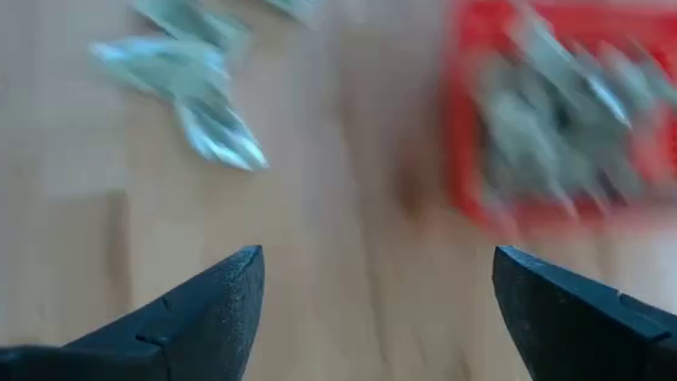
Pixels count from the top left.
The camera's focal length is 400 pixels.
**Is the camera closer to point column 243, row 298 than to point column 70, row 220?**
Yep

**If I'm looking through this camera, how far away is point column 665, row 139, in cm? Roughly is fine. Leave out the unit.**
22

**How far is point column 671, row 55 from where the picture was taken, in cm? Roughly is fine. Leave out the unit.**
22

